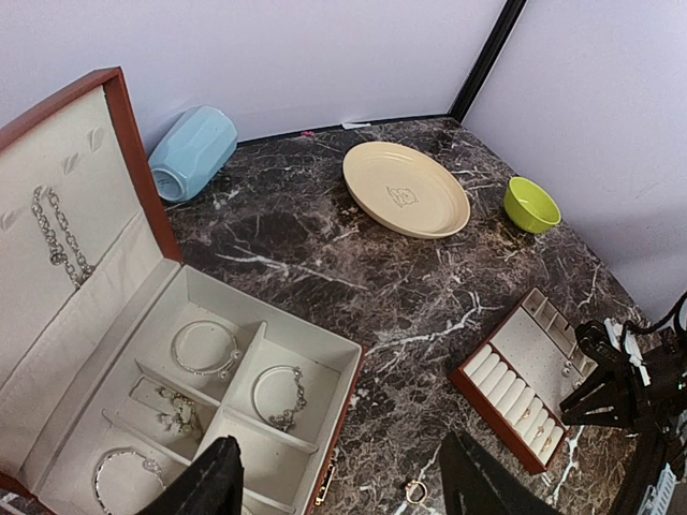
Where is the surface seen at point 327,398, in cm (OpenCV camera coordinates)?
(-0.6, 12.5, 31.4)

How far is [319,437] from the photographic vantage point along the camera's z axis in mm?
275

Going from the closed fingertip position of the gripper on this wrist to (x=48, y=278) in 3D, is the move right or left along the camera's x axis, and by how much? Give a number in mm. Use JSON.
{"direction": "left", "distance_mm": 179}

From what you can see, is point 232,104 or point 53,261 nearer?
point 53,261

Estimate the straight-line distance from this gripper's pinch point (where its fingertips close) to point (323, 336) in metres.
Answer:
0.20

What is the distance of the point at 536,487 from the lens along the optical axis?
0.30m

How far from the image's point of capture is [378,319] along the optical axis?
1.282ft

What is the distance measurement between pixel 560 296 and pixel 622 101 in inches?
17.08

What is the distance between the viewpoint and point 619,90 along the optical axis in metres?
0.53

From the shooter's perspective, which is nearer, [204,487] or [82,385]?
[204,487]

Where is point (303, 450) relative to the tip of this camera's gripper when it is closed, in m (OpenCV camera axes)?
(-0.027, 0.096, 0.170)

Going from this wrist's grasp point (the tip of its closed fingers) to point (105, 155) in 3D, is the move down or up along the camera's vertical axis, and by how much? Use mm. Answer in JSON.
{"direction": "up", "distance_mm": 123}

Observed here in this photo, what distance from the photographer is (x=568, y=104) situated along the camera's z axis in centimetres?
63.1

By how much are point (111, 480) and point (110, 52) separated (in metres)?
0.42

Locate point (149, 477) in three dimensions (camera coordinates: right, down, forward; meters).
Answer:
(-0.144, 0.170, 0.227)

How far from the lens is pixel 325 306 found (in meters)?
0.38

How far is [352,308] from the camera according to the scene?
0.39m

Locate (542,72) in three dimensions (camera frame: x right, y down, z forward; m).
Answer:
(0.458, -0.410, 0.649)

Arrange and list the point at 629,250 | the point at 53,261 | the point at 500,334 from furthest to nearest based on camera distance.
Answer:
the point at 629,250 > the point at 500,334 > the point at 53,261

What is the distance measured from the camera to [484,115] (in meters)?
0.81

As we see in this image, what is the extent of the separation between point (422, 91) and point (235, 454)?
78.2 cm

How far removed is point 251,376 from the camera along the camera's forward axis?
1.012ft

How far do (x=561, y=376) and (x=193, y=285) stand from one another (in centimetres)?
42.6

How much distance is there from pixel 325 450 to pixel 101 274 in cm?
20.1

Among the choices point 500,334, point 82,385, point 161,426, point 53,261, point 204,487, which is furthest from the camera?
point 500,334

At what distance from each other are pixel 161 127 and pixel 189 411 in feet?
1.16

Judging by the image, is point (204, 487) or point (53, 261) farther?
point (53, 261)
